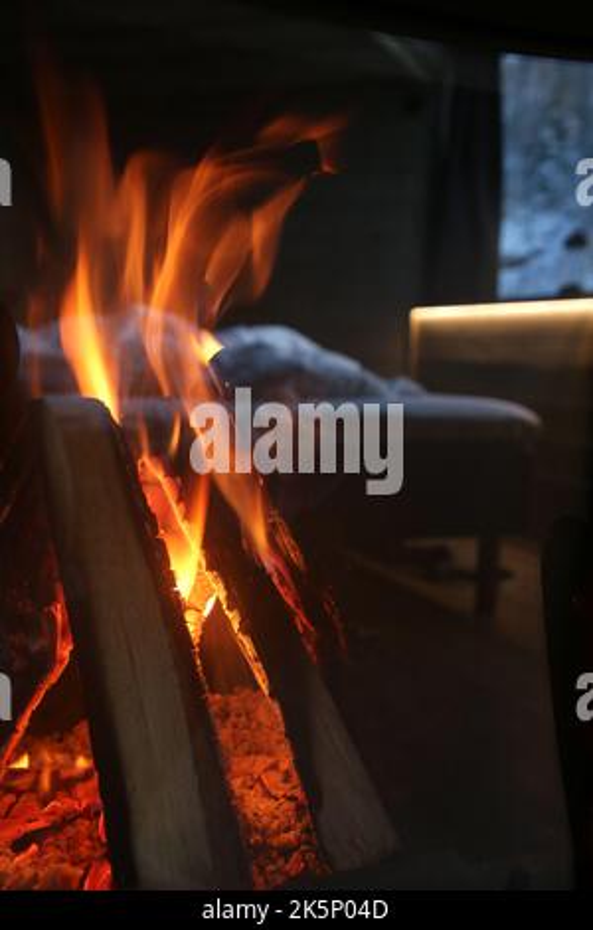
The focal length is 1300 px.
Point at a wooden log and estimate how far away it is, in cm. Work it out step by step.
Location: (135, 663)
Opposite edges: (68, 398), (190, 885)
Apparent size = sqrt((190 - 68)^2 + (885 - 398)^2) = 502 px
Actual size: about 27.0 cm
Distance = focal length * actual size / apparent size = 1300 * 27.0 / 502 = 69.9 cm
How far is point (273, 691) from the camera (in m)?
0.750
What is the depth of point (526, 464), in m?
0.949
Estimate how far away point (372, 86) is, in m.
0.899
